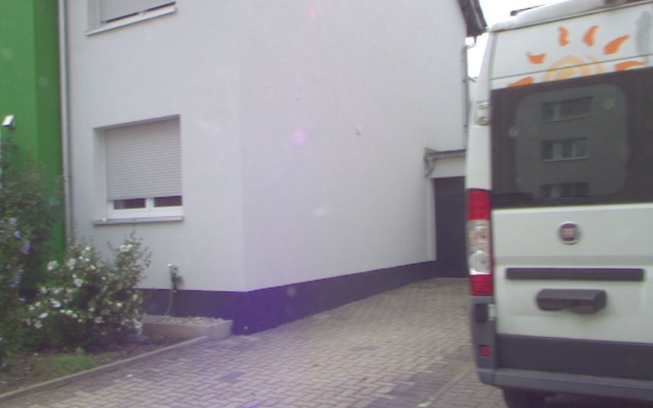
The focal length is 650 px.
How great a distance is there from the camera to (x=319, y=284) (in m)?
9.49

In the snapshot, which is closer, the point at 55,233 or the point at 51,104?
the point at 55,233

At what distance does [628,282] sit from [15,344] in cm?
551

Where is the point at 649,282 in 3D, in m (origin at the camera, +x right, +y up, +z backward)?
(1.61, -0.39, -3.42)

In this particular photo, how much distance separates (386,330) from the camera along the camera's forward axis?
26.5 feet

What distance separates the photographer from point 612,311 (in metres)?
3.55

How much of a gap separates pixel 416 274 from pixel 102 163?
254 inches

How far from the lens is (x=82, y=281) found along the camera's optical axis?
673 centimetres

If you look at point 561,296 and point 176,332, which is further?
point 176,332

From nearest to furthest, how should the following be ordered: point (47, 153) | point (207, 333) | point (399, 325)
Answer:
point (207, 333), point (399, 325), point (47, 153)

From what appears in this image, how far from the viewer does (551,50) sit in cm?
380

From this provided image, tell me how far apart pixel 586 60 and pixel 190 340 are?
519 centimetres

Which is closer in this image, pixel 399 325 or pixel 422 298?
pixel 399 325

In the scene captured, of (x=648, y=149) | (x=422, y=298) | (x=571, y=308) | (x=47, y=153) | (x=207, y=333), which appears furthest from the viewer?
(x=422, y=298)

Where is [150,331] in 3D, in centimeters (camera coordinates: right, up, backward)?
(-206, -144, -739)

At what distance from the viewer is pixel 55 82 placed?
9.28 metres

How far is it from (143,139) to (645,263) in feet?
22.9

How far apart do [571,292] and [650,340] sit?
1.43 ft

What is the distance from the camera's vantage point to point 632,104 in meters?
3.48

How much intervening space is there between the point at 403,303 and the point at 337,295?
1193mm

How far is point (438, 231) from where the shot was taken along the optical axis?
45.1 feet

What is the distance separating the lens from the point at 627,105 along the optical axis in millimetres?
3502

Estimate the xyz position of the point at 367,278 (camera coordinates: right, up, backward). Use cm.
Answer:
(66, -120, -1091)
